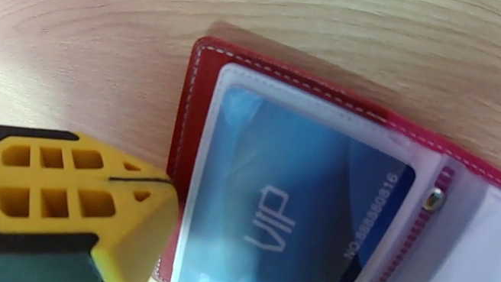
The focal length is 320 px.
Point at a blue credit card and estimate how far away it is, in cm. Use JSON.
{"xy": [298, 200], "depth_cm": 8.6}
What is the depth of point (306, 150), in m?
0.082
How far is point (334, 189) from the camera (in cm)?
8.2
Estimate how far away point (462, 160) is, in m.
0.072
